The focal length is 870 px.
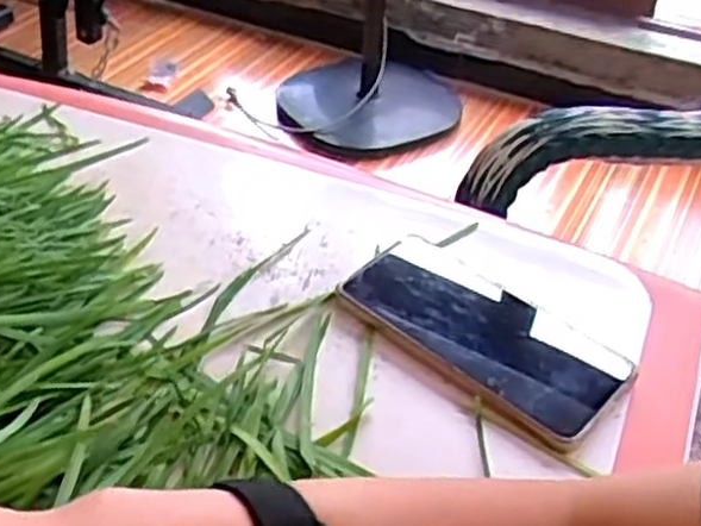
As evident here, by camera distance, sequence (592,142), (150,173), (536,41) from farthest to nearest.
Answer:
(536,41), (592,142), (150,173)

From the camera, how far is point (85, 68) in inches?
94.13

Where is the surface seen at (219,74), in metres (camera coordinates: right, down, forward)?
(-0.385, -0.555, 2.553)

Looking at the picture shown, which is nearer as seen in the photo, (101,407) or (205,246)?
(101,407)

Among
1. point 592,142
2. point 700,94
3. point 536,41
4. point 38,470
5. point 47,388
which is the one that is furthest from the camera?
point 536,41

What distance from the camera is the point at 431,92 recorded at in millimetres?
2402

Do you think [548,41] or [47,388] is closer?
[47,388]

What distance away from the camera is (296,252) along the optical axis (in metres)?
0.574

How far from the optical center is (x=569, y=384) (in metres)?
0.487

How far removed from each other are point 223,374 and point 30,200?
0.207 meters

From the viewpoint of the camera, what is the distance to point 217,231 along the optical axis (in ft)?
1.939

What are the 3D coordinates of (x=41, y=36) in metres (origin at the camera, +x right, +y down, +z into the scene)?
(-0.881, -0.646, 2.454)

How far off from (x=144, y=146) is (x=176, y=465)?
0.309 m

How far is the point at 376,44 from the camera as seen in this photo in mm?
2555

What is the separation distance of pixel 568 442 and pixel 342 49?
90.78 inches

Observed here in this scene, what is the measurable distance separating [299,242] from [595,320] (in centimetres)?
19.5

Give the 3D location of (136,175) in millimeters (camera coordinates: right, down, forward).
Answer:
(-156, -64, 631)

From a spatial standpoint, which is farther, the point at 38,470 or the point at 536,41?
the point at 536,41

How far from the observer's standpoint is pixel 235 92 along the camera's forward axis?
2518 millimetres

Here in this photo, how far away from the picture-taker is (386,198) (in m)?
0.626

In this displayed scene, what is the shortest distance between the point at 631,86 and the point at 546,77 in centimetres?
23.5

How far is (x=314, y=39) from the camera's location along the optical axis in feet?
8.571

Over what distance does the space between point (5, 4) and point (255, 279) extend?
90.71 inches
